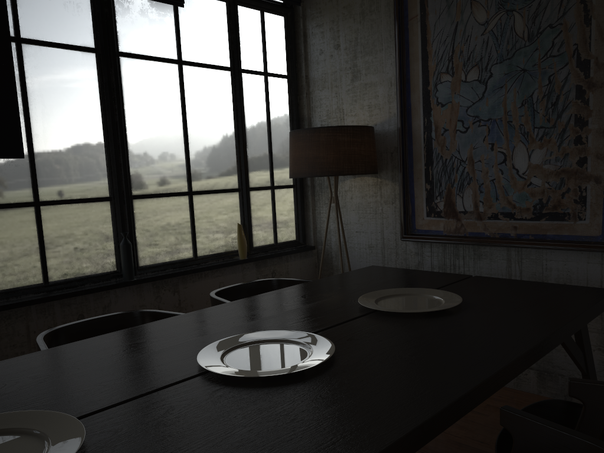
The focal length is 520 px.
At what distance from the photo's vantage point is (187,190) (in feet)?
14.0

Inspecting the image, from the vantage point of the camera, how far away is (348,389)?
167 cm

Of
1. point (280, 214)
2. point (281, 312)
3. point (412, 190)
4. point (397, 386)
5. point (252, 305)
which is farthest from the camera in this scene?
point (280, 214)

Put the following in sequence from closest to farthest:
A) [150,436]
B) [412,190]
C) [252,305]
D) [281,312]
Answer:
[150,436], [281,312], [252,305], [412,190]

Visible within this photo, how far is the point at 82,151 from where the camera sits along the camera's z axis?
363cm

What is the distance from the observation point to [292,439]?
1364 mm

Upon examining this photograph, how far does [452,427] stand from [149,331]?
2.12m

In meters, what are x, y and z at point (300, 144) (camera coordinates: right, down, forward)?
(-0.01, -0.78, 4.16)

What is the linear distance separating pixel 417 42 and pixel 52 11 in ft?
8.65

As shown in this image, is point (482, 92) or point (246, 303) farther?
point (482, 92)

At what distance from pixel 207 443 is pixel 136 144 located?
302 cm

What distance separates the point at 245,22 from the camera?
4.59m

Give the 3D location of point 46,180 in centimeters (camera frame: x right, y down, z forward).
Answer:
(-170, -42, 347)

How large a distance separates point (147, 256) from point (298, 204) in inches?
66.2

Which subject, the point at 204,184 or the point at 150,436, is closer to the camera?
the point at 150,436

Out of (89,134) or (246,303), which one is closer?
(246,303)

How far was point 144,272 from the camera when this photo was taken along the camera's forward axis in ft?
13.1

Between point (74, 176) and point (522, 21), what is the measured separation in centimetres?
324

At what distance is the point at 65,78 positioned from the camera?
11.6 feet

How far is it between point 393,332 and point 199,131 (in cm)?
275

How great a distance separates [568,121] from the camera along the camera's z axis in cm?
342

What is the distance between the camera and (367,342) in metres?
2.12

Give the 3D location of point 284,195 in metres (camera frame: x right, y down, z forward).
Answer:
(-0.17, -0.46, 5.03)
